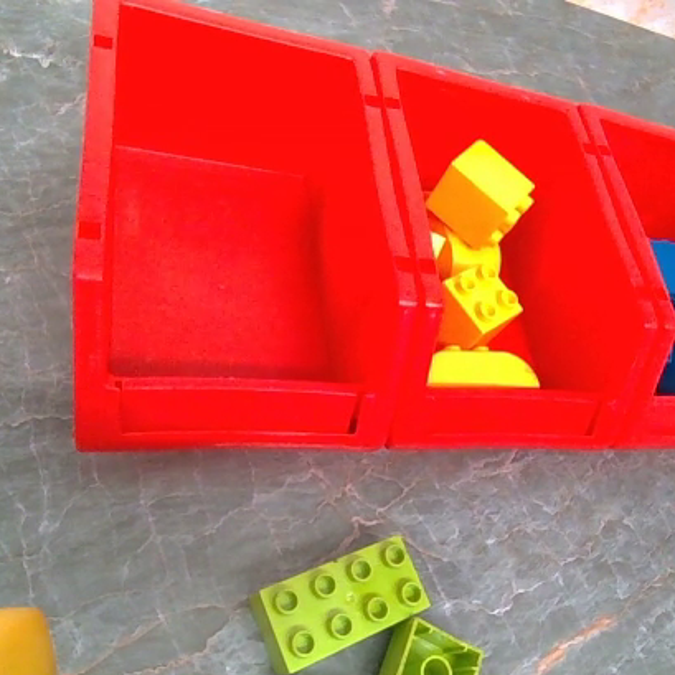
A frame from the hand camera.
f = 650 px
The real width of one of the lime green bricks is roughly 1.2in.
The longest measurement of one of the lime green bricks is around 2.6in.
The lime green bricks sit 9.8in from the camera.
